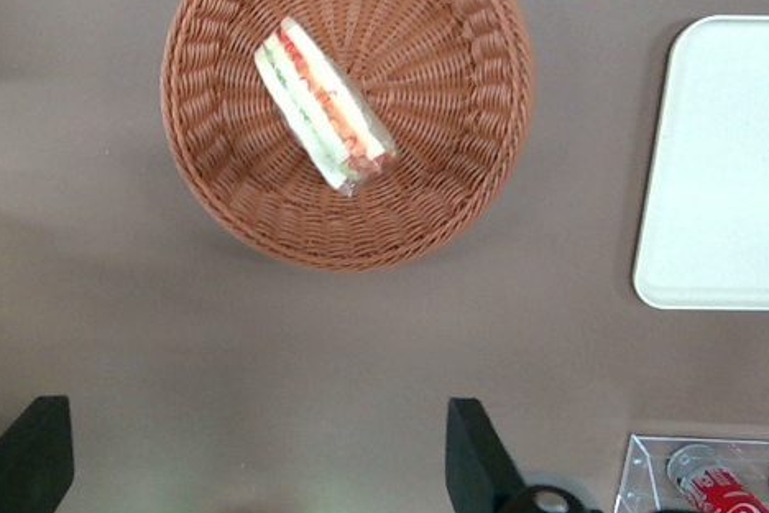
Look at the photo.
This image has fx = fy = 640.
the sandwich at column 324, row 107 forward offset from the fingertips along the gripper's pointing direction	31.9 cm.
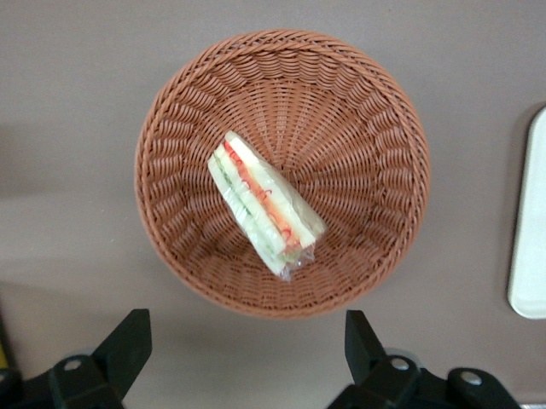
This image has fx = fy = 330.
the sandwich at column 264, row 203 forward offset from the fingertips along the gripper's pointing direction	13.6 cm.
